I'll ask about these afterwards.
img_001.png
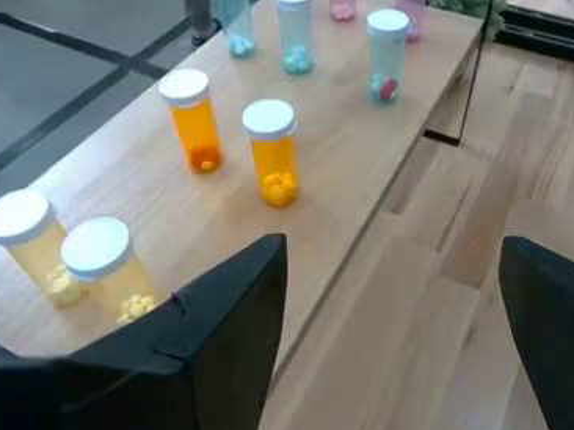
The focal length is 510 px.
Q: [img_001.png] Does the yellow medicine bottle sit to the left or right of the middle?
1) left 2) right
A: 1
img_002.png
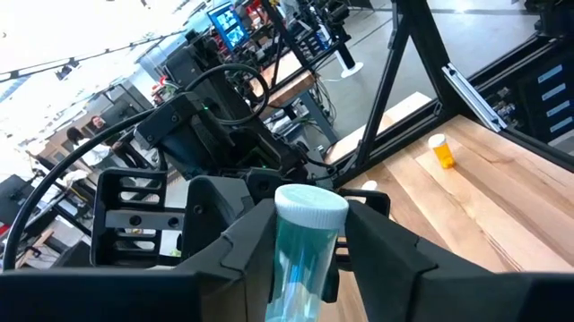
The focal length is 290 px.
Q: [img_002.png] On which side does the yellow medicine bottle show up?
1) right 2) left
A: 1
